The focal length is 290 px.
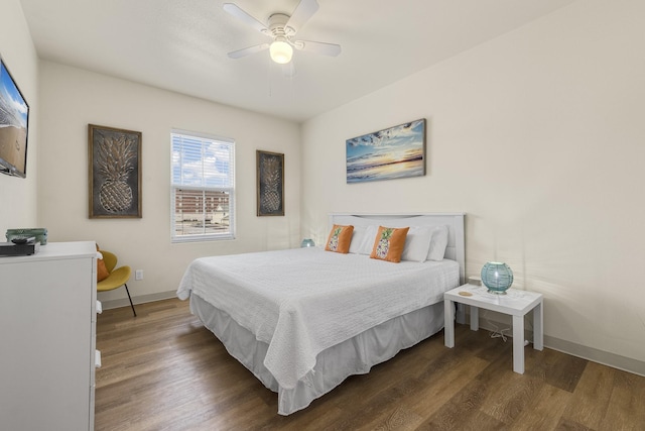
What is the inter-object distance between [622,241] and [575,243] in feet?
0.84

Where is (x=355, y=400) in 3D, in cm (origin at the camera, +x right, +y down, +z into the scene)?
(20, 112, 173)

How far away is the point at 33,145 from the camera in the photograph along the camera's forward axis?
108 inches

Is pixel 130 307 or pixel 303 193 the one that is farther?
pixel 303 193

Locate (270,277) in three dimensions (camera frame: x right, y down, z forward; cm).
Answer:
(-40, 48, 223)

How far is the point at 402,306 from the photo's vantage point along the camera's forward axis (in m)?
2.22

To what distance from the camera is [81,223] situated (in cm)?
320

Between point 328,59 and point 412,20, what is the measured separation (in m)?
0.91

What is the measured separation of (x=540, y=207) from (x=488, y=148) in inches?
27.7

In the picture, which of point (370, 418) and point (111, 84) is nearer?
point (370, 418)

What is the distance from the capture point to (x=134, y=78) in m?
3.37

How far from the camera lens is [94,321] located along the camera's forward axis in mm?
1341

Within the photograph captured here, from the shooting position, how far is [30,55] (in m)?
2.58

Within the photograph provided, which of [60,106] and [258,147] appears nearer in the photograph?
[60,106]

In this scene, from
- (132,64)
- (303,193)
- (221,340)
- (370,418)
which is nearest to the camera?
(370,418)

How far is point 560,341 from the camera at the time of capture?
91.4 inches

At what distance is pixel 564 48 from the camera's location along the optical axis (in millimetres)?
2281

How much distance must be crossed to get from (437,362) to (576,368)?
97 cm

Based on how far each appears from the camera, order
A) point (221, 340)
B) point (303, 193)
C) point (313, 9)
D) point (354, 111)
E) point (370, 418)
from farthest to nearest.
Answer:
1. point (303, 193)
2. point (354, 111)
3. point (221, 340)
4. point (313, 9)
5. point (370, 418)

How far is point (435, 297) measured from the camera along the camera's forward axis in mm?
2527

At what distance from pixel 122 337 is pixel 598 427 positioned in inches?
135

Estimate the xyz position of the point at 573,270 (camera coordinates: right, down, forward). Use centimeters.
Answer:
(199, 43, 226)

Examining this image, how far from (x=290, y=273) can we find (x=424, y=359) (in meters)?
1.24
